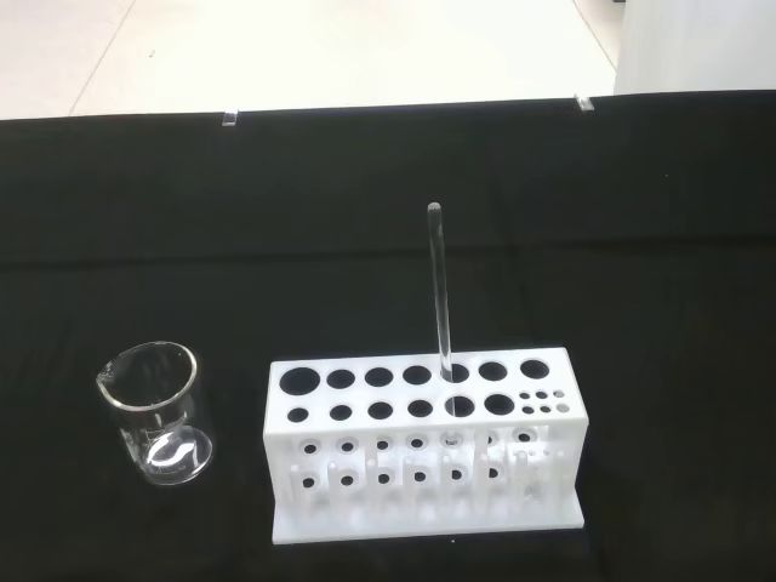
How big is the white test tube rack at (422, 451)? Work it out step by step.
True size ≈ 22.6 cm
Edges: (266, 451), (585, 433)
Size in the image = √((585 - 266)² + (451 - 433)²) = 320 px
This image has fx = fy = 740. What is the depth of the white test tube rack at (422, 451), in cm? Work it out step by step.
Depth = focal length × true size / size in the image = 740 × 22.6 / 320 = 52.3 cm
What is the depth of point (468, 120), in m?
1.028
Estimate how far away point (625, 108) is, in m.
1.046
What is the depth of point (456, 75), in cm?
284.1
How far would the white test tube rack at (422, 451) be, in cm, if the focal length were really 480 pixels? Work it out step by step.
Depth = focal length × true size / size in the image = 480 × 22.6 / 320 = 33.9 cm
